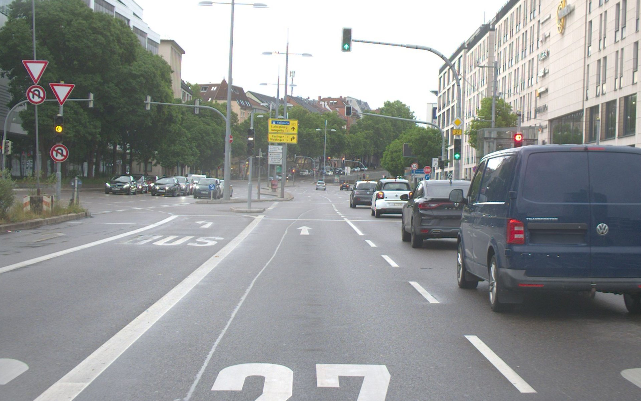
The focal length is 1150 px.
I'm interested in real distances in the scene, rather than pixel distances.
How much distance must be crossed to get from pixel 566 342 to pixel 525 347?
65cm

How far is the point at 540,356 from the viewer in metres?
10.3

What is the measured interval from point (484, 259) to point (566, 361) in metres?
4.92

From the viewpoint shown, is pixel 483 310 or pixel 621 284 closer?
pixel 621 284

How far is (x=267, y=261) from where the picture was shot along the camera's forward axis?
22135 mm

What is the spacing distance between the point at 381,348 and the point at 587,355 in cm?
186

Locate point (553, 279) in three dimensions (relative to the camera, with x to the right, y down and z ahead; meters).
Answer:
(2.55, 0.85, 12.53)

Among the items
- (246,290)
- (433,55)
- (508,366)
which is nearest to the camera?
(508,366)

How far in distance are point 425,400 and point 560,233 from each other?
495cm

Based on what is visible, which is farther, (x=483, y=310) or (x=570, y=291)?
(x=483, y=310)

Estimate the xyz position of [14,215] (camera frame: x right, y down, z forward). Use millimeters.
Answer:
(-8170, 382, 30614)

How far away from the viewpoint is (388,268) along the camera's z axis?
20.8m

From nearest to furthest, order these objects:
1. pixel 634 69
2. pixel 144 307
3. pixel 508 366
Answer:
pixel 508 366 < pixel 144 307 < pixel 634 69

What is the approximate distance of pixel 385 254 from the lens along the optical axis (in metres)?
24.9

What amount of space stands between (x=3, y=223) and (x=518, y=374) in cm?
2255

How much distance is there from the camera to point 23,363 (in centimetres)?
948

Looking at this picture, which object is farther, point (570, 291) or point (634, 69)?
point (634, 69)

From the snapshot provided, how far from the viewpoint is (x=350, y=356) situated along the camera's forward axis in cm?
1004

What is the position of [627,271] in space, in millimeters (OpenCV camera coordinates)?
(3345, 770, 12521)

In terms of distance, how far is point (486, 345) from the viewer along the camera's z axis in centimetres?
1090

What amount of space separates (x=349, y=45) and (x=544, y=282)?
36780mm

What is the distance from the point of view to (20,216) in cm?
3176

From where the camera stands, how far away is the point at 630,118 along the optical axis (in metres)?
75.8
